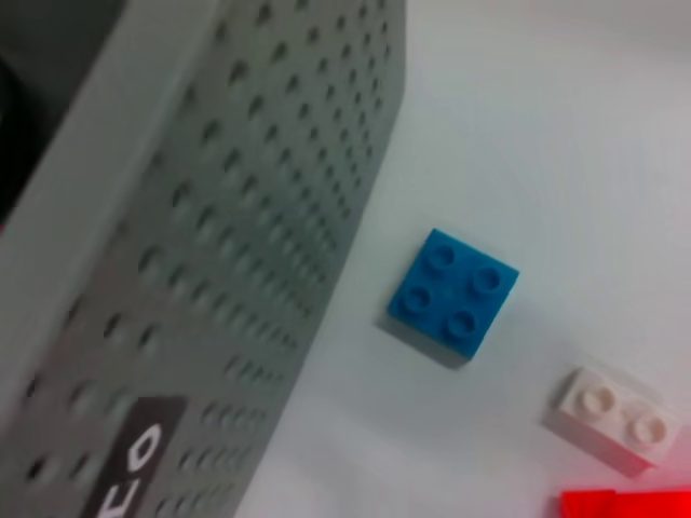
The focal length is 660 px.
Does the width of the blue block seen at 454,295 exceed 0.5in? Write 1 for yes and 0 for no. 1
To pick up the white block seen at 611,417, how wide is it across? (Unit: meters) 0.016m
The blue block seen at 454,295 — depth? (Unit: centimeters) 20.8cm
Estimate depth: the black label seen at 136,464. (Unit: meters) 0.114m
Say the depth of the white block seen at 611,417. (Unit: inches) 7.6in
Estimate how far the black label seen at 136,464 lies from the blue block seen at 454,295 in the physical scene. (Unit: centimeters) 12.0cm
